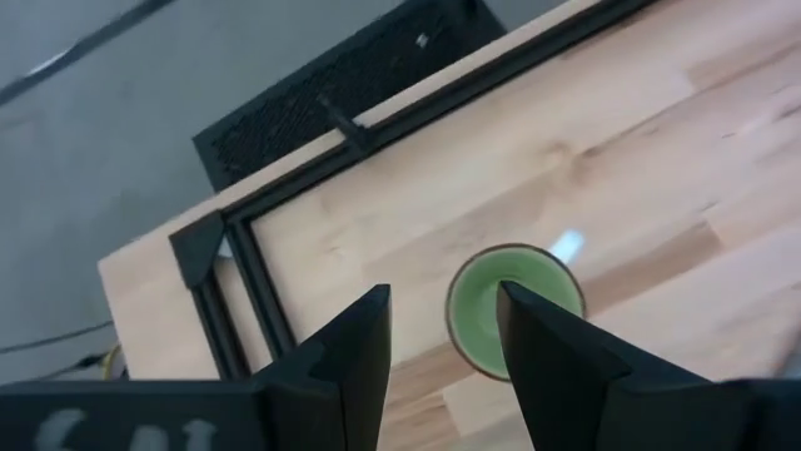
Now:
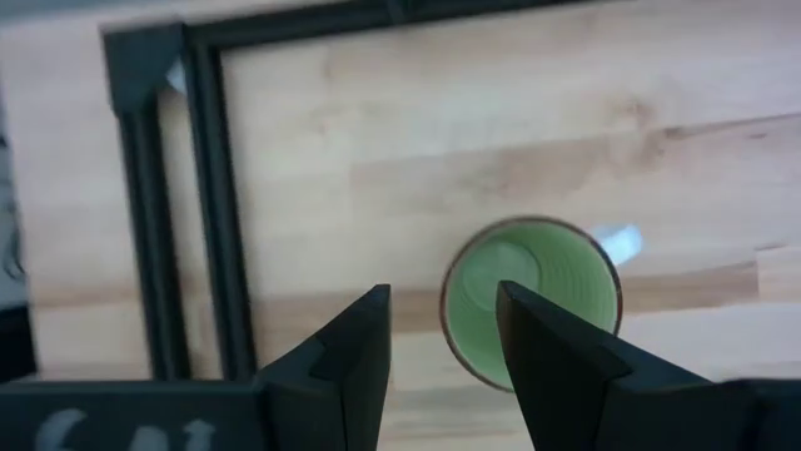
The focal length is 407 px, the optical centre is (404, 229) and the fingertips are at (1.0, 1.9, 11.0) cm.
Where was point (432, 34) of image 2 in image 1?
[388, 156]
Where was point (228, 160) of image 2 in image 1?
[274, 294]
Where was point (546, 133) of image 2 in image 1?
[497, 189]
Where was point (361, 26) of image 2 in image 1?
[338, 169]
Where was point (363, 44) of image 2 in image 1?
[344, 181]
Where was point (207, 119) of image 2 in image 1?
[252, 270]
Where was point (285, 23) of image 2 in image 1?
[288, 186]
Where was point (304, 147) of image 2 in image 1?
[325, 265]
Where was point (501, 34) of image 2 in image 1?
[438, 137]
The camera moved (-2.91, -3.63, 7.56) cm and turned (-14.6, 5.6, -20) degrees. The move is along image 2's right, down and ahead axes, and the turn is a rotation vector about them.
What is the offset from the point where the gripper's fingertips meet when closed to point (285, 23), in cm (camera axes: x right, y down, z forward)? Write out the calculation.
In image 1: (288, 186)
Lens distortion: small
Corrected for the turn = (288, 186) rotated by (14.6, -5.6, 20) degrees = (277, 24)
Parallax in x = 277 - 285 = -8 px, too small to triangulate
Depth by eye ≈ 29.1 cm
Right of the camera ≈ -8.6 cm
Down from the camera ≈ -14.9 cm
From the fingertips = (right, down, depth) - fingertips = (-8.6, -14.9, 29.1) - (1.0, 1.9, 11.0) = (-9.6, -16.8, 18.1) cm
Between the fingers? no
